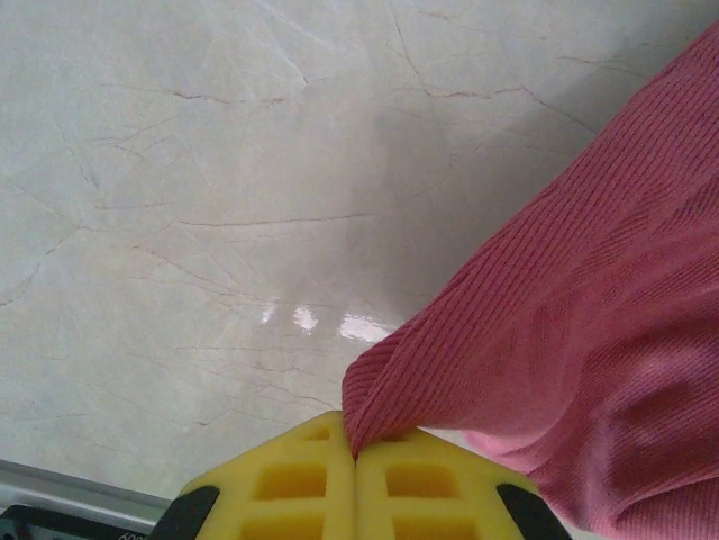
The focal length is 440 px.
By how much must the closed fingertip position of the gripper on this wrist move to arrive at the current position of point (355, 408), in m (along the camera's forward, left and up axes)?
(-0.010, 0.000, 0.009)

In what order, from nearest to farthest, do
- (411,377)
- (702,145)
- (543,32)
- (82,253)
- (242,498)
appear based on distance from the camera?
1. (242,498)
2. (411,377)
3. (702,145)
4. (543,32)
5. (82,253)

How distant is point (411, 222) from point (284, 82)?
75 millimetres

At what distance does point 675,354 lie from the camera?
163 mm

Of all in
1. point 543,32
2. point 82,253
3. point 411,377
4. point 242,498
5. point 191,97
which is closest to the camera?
point 242,498

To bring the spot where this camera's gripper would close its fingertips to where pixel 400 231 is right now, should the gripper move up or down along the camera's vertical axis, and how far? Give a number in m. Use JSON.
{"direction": "up", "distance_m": 0.052}

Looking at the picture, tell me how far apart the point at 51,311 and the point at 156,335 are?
0.06m

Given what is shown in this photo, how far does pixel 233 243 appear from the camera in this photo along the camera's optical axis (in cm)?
19.4

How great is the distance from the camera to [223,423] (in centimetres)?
22.3

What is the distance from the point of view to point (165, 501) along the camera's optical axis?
9.57 inches

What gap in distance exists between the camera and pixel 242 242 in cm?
19.4

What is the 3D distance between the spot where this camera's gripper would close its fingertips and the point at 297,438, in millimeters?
19

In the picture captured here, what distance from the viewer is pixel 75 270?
20.8cm

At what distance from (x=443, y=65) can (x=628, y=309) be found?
114 millimetres

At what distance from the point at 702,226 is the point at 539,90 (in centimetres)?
7.3

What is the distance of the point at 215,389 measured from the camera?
0.22 metres

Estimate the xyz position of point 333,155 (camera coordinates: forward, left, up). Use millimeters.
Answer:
(178, 8, 47)

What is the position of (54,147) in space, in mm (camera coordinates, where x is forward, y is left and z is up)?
(191, 131, 54)

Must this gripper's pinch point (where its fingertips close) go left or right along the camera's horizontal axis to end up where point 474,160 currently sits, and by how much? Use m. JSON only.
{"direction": "right", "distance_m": 0.047}

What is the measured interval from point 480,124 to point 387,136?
0.04 meters

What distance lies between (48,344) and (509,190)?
9.14 inches

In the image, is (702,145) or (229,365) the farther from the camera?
(229,365)

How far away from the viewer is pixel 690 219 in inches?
5.76

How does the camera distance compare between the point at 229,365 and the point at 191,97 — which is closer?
the point at 191,97

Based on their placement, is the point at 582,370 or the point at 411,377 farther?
the point at 582,370

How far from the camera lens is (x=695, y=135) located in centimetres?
13.5

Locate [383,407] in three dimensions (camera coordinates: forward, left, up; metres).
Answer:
(0.081, -0.006, -0.025)
